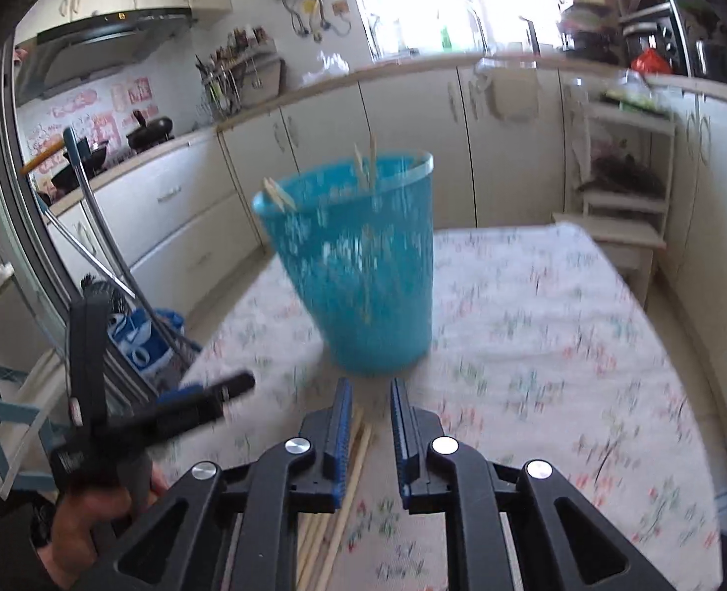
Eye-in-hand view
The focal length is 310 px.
Q1. Estimate the distance from the camera to the spot at pixel 516,214. A rough figure will do. Use a full sentence.
A1. Looking through the camera, the spot at pixel 516,214 is about 107 centimetres away.

Q2. Tell which is farther away: the spot at pixel 574,304 or the spot at pixel 459,488. Use a full sentence.
A2. Ranking the spot at pixel 574,304 and the spot at pixel 459,488 by depth, the farther comes out as the spot at pixel 574,304.

Q3. Tell me the distance between the camera and the spot at pixel 432,327. A rough figure will do. Use a full sentence.
A3. Along the camera's viewing axis, the spot at pixel 432,327 is 29 centimetres out.

Q4. So how far away from us is the spot at pixel 137,456 in this picture? A rough figure will do. Use a full sentence.
A4. The spot at pixel 137,456 lies at roughly 12 centimetres from the camera.

Q5. Tell me how far into the scene the spot at pixel 600,205 sits, measured from the camera. A rough figure will do. Use a full sentence.
A5. The camera sees the spot at pixel 600,205 at a depth of 70 centimetres.

Q6. Distance from camera to the spot at pixel 352,378: does it exceed 10 centimetres? True or false?
A6. true

Q7. What is the Euclidean distance between the spot at pixel 432,327 and the spot at pixel 459,488? A rough figure will do. Use a full sentence.
A7. The estimated distance from the spot at pixel 459,488 to the spot at pixel 432,327 is 23 centimetres.

